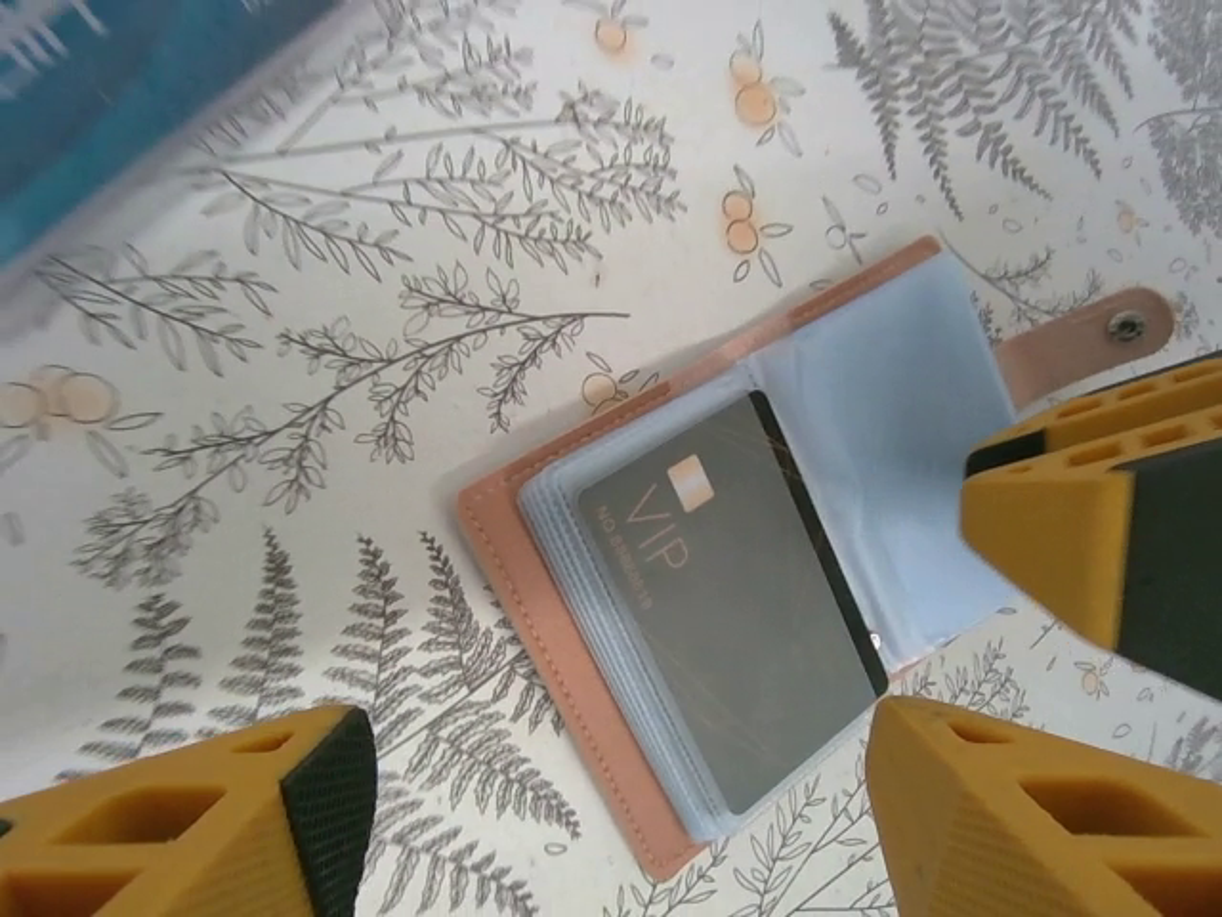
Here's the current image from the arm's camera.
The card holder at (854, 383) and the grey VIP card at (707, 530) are 58 millimetres apart.
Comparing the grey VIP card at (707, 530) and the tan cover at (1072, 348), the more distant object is the tan cover.
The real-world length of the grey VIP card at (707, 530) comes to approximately 85 millimetres.
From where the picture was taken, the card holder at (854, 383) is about 195 millimetres away.
